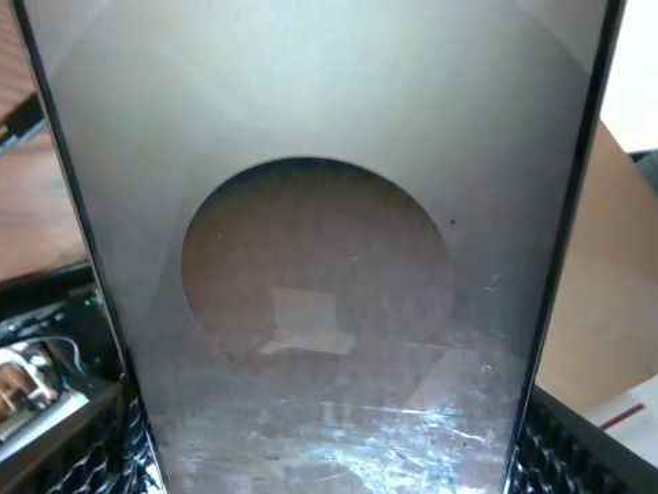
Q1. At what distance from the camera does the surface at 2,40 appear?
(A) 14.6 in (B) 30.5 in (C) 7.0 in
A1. C

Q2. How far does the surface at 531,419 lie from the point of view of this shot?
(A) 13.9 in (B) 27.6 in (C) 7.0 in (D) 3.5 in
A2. D

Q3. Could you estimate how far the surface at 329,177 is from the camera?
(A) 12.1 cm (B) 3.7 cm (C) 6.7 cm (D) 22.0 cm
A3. C

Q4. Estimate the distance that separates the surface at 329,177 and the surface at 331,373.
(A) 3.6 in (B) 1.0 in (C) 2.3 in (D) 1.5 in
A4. D

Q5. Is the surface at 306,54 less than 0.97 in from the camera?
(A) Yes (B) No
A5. B

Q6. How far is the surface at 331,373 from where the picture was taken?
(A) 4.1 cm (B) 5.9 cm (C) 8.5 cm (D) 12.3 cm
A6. C

